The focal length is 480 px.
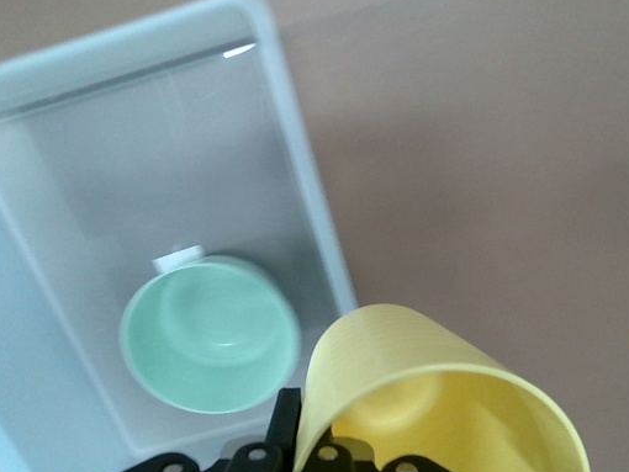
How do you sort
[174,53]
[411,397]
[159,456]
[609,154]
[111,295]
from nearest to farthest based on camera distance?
[159,456] < [411,397] < [174,53] < [609,154] < [111,295]

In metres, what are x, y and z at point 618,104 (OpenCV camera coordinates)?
(0.220, -0.096, 0.334)

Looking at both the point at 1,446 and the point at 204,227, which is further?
the point at 1,446

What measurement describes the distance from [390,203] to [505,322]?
0.146 meters

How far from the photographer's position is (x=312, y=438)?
4.84 inches

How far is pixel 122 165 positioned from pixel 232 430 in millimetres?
249

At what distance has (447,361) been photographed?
12.2 cm

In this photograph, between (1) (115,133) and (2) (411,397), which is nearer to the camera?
(2) (411,397)

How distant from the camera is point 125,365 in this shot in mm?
405

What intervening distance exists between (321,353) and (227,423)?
0.294m

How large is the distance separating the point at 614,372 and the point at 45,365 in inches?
19.19

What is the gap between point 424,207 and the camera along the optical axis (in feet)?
1.180

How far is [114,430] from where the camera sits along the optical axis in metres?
0.427

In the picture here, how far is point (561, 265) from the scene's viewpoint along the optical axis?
377 mm

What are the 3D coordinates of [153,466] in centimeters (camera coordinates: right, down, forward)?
(-3.7, 5.3, 11.1)

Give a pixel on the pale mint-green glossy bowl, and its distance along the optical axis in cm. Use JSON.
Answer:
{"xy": [210, 334], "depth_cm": 39.4}

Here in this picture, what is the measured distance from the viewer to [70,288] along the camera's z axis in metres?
0.379

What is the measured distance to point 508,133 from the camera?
0.341 meters
